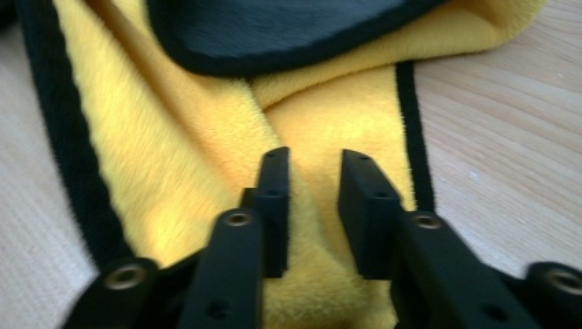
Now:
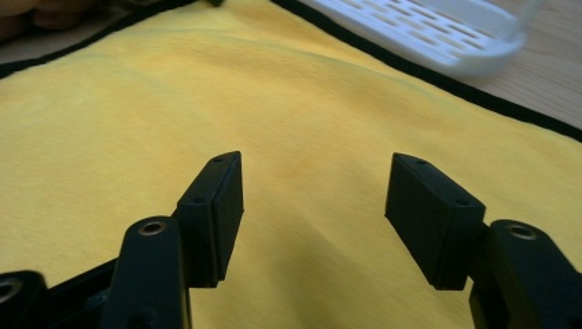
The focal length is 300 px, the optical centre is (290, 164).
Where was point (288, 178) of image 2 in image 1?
hidden
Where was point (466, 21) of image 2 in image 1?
out of view
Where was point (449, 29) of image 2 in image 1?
out of view
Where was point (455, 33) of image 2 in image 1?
out of view
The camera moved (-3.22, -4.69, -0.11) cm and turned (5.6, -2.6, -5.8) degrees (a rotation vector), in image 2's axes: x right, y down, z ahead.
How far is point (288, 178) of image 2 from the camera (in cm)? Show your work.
Match in image 1: hidden, so can't triangulate
Estimated depth ≈ 15.7 cm
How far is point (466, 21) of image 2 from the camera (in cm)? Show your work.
Match in image 1: out of view, so can't triangulate
Estimated depth ≈ 21.2 cm
